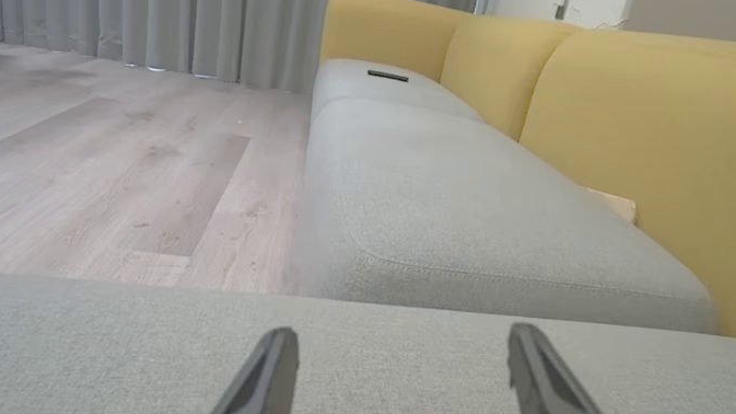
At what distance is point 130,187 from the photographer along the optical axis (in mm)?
1624

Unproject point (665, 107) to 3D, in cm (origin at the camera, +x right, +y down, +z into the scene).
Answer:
(56.2, -18.8, 101.7)

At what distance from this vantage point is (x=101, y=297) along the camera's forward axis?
397 millimetres

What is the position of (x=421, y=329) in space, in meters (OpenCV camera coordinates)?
(0.043, 0.097, 0.416)

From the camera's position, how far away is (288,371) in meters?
0.094

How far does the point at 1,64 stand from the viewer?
2900 mm

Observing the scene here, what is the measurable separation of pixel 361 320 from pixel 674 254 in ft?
2.338

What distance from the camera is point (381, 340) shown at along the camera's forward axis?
0.383m

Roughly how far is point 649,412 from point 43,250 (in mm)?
1231

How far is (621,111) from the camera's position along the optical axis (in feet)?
3.823

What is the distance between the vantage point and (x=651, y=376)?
1.266 feet

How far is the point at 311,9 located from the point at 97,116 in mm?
1761

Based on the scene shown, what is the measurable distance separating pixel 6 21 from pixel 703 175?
3.944 m

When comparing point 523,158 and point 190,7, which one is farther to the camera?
point 190,7

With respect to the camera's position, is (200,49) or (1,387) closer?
(1,387)

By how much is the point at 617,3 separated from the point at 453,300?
1650 mm

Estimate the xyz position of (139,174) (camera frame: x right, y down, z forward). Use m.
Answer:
(-0.705, -0.094, 1.729)

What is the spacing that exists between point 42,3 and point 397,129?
3.235 meters

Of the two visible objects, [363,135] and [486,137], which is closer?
[363,135]

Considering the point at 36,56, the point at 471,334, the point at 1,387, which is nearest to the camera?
the point at 1,387

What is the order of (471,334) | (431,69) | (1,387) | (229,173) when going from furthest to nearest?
(431,69) > (229,173) > (471,334) > (1,387)

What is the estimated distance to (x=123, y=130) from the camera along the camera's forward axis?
2162mm

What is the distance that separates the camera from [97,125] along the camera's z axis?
2186mm
